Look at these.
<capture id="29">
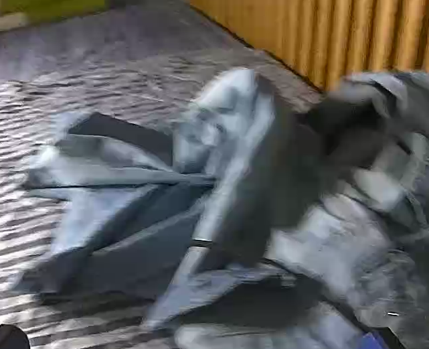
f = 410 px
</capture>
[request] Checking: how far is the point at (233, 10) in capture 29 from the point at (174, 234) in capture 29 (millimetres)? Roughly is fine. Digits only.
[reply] 878
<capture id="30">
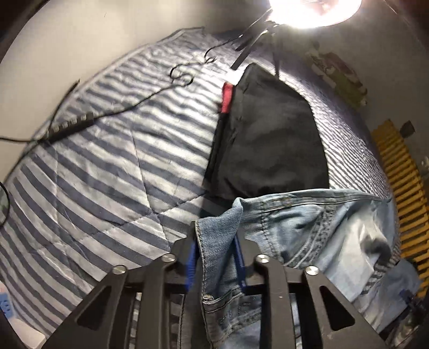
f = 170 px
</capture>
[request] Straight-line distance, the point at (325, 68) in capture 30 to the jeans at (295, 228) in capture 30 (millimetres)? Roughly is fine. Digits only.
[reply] 1291
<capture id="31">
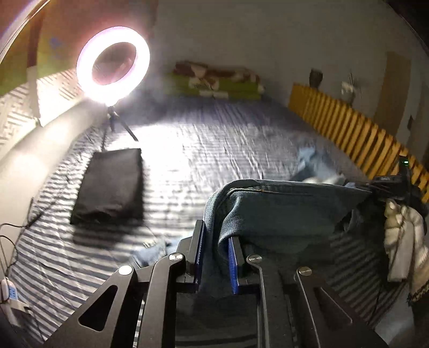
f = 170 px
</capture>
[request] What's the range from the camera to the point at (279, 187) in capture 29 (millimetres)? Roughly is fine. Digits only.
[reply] 358
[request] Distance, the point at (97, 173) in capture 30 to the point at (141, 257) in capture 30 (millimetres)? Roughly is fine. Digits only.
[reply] 99
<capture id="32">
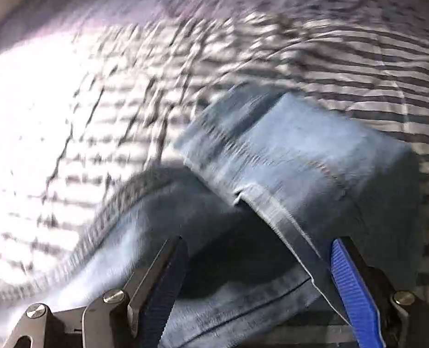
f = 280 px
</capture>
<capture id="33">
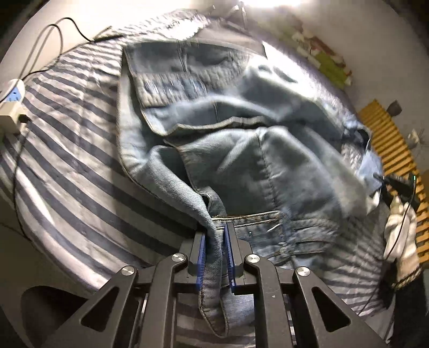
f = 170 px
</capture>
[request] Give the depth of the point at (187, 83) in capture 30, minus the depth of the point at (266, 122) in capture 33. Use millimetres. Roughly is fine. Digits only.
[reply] 33
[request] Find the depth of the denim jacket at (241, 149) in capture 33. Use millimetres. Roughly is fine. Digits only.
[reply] 152
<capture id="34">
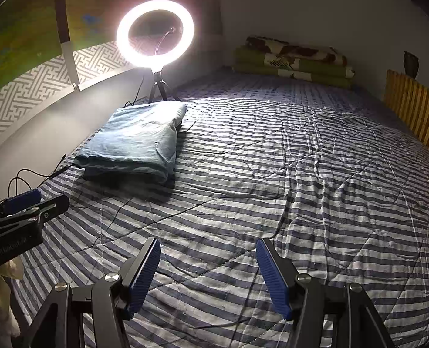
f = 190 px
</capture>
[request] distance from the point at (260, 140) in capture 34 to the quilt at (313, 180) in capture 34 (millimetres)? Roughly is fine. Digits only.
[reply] 167
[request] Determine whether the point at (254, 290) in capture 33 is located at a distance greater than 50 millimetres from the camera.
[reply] yes
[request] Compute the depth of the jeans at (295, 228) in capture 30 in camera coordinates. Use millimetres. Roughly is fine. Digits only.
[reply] 146
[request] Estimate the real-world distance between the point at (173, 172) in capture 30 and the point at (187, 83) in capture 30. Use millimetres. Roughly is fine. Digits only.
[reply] 177
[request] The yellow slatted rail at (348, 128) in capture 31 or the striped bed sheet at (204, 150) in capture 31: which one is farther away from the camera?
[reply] yellow slatted rail
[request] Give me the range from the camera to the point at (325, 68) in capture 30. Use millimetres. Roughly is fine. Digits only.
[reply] 787
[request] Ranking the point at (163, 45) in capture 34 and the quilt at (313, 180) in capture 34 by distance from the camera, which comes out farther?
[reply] point at (163, 45) in capture 34
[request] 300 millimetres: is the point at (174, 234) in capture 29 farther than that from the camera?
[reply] yes
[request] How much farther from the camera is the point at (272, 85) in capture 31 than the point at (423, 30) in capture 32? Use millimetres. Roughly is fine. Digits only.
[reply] 1226
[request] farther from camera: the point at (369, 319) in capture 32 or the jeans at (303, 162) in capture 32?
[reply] jeans at (303, 162) in capture 32
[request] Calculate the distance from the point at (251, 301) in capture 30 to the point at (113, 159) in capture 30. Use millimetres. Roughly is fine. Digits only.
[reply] 199
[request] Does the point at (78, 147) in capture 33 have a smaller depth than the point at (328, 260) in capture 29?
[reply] yes
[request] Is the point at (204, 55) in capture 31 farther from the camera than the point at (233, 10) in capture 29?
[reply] yes
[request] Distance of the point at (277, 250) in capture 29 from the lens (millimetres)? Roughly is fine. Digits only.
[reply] 294
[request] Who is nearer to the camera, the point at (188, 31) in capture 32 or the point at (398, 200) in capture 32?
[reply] point at (398, 200) in capture 32
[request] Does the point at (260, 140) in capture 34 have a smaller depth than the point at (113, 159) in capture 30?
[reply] no
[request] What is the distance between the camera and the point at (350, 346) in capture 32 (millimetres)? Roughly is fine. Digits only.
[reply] 138
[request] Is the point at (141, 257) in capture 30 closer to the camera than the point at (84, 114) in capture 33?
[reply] yes
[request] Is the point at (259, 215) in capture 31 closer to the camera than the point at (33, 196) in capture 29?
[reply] yes
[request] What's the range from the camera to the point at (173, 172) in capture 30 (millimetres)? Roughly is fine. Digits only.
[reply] 178
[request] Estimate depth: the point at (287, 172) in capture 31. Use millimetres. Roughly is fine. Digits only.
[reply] 539
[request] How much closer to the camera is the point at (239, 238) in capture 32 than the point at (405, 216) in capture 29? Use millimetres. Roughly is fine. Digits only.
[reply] 116
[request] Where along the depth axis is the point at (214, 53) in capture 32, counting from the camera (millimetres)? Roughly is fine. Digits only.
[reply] 298
